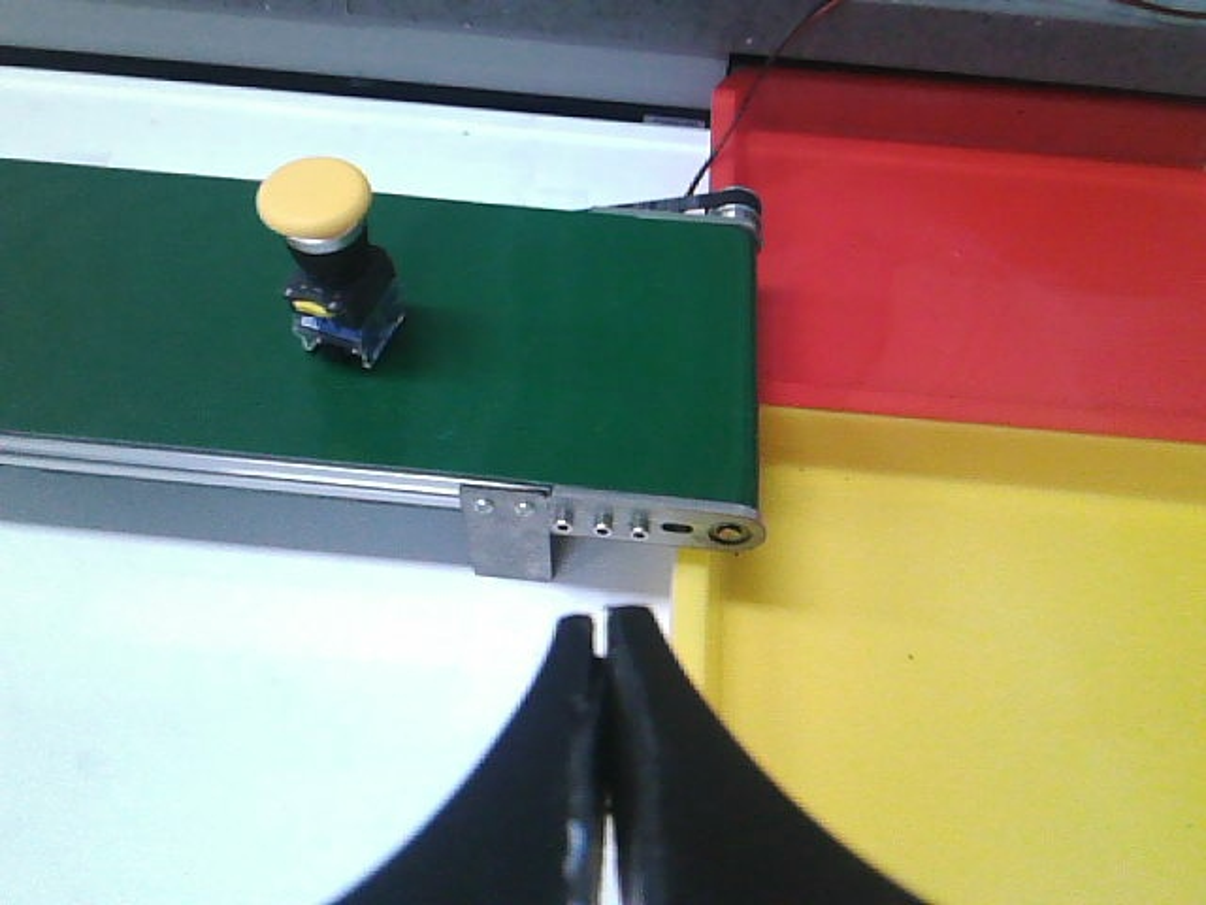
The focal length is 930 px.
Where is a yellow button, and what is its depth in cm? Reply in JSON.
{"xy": [315, 197], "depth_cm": 31.0}
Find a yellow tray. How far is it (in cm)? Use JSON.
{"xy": [956, 649], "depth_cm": 37.9}
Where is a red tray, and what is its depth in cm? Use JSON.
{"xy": [986, 249], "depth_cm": 51.9}
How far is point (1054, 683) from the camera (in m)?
0.372
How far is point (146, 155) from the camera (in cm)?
53.9
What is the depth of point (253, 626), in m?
0.380
